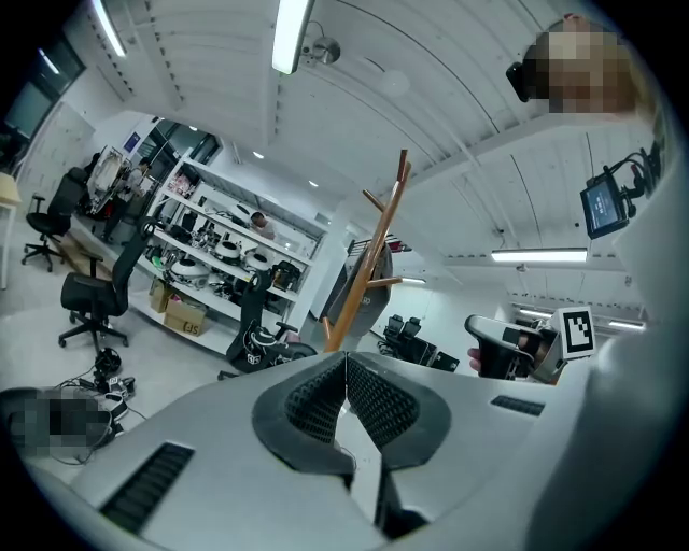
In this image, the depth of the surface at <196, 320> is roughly one hundred thirty-three centimetres.
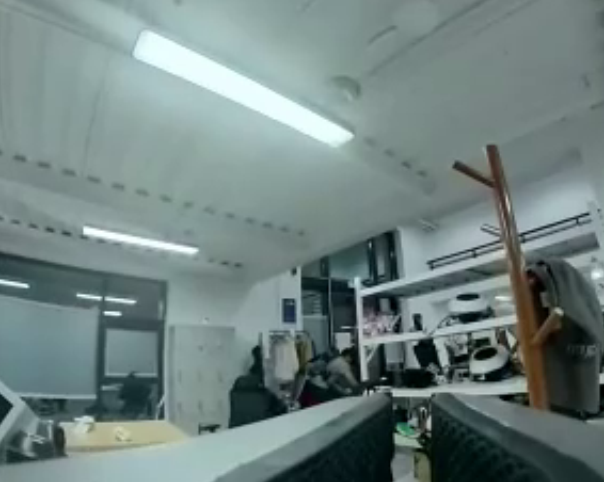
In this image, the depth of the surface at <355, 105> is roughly two hundred eight centimetres.
